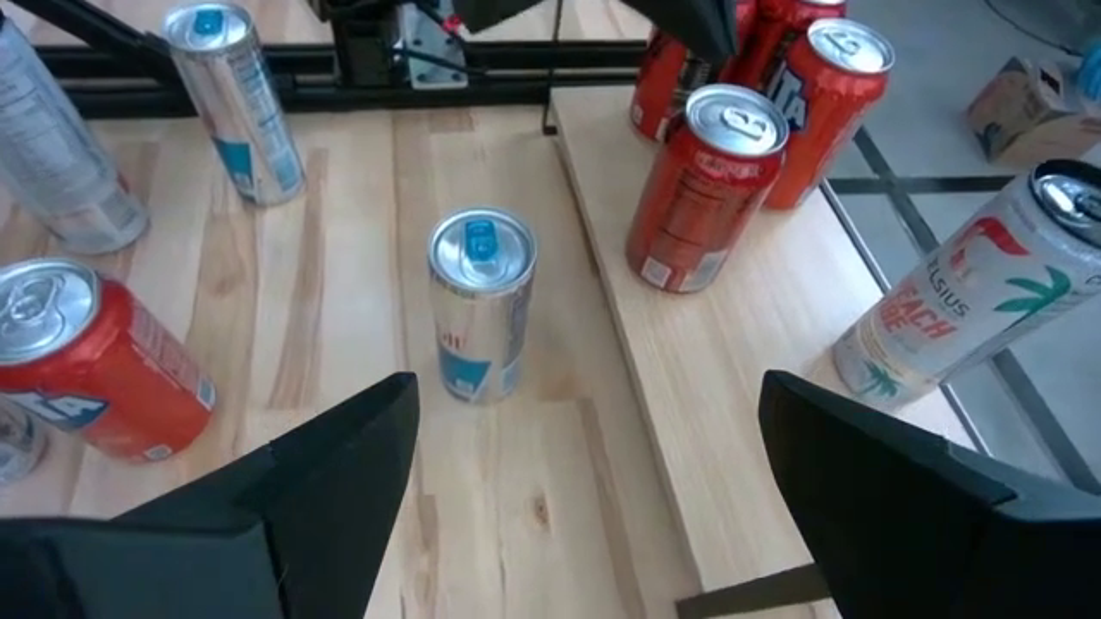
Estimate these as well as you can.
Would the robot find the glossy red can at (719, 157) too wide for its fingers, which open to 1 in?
Yes
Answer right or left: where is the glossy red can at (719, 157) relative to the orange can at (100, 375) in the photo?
Right
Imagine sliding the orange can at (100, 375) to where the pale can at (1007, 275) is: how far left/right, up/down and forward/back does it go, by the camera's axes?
Right 15.7 in; up 1.7 in; back 0.2 in
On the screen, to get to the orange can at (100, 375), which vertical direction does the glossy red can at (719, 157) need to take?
Down
